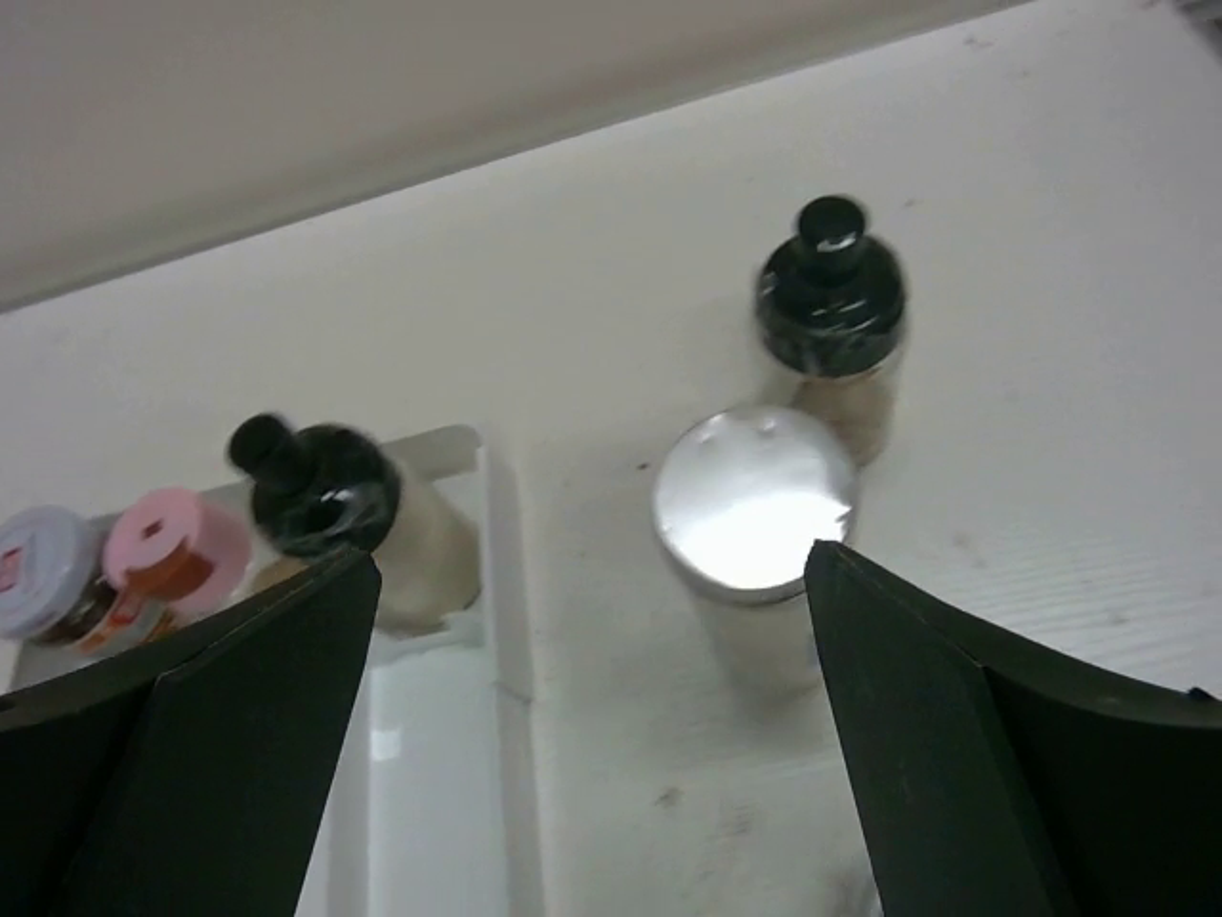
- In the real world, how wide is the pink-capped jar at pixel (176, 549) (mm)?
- 58 millimetres
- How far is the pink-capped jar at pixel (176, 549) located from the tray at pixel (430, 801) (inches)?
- 6.2 inches
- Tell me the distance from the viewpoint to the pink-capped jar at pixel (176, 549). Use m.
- 0.305 metres
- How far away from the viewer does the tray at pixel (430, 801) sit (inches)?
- 13.4 inches
